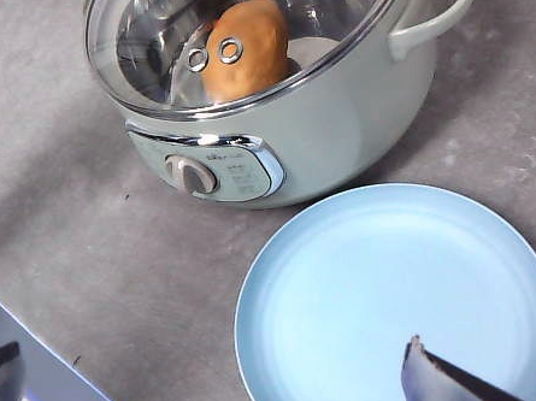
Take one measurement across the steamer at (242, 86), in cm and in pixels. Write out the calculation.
True span ≈ 23.6 cm
Edge pixels: (102, 86), (429, 86)
Apparent span = 429 − 102 = 327 px
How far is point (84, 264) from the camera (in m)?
0.50
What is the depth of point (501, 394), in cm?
10.6
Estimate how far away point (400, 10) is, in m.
0.32
